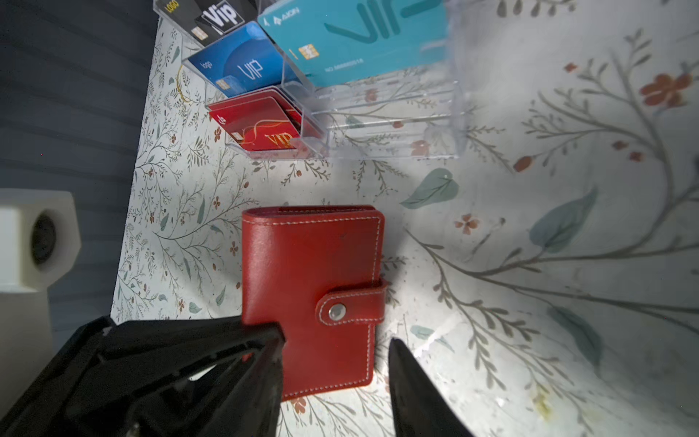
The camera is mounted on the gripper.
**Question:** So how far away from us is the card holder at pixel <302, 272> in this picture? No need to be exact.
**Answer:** Around 13 cm.

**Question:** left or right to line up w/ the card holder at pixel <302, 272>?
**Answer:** Left.

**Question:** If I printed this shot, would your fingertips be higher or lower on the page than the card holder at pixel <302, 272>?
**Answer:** Lower.

